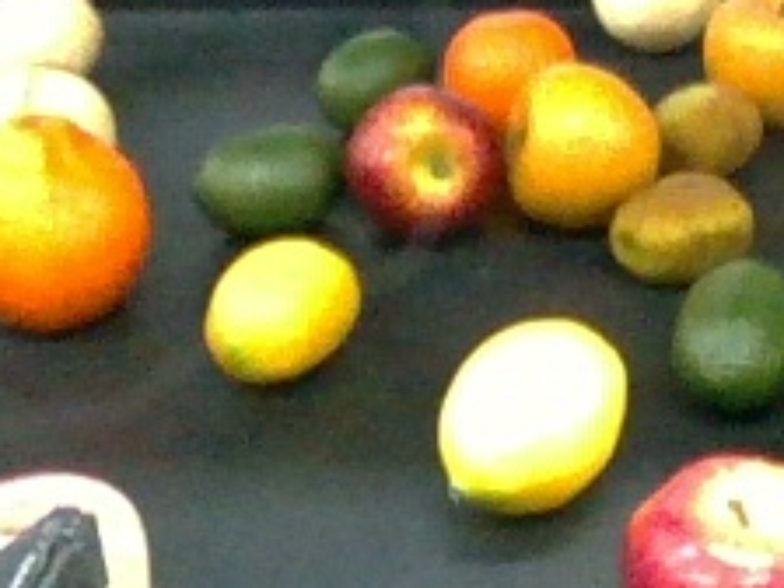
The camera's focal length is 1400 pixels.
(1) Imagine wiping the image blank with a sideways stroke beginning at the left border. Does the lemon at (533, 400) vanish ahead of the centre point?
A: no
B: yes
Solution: A: no
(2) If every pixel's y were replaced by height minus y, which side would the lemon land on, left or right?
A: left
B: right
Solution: B: right
